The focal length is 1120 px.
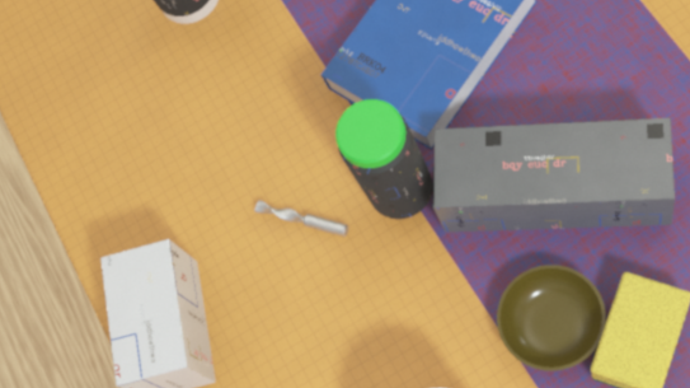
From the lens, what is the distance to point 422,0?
1.09 meters

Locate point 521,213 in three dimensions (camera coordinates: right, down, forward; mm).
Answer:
(156, 17, 981)

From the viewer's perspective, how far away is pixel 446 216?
3.280 feet

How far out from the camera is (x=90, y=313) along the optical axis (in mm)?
1817

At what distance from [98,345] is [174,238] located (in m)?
0.75

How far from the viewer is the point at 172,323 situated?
996mm

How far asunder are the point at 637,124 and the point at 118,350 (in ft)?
1.62

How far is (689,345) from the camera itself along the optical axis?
0.95m

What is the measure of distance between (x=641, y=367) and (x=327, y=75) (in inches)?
16.00

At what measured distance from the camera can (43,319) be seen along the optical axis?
72.15 inches

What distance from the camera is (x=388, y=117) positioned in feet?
3.06

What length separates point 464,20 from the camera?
3.529ft

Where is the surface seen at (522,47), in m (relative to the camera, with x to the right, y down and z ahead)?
(0.174, -0.143, 1.088)

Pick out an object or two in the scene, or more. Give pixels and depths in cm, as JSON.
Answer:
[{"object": "sponge", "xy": [641, 336], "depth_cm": 93.0}, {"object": "box", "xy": [156, 321], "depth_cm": 100.1}, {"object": "book", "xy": [431, 34], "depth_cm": 107.9}]
